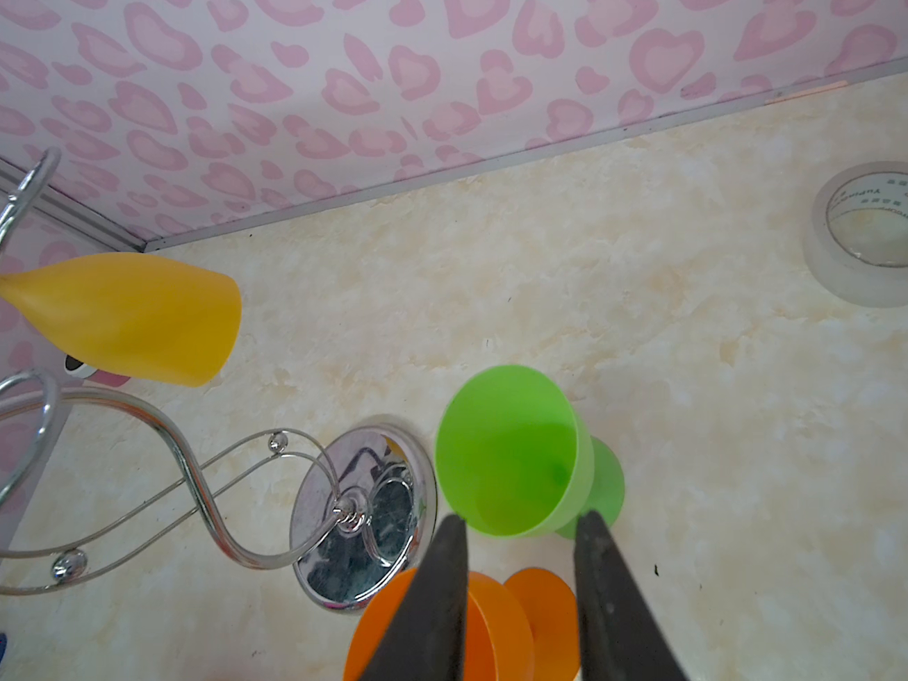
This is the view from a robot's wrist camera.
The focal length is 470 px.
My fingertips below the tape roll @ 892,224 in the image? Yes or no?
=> yes
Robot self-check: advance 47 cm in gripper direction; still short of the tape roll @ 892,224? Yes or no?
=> no
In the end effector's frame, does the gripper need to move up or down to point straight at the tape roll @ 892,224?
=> down
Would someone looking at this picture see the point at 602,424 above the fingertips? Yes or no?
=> yes
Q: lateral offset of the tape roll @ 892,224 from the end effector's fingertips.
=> right 12.5 in
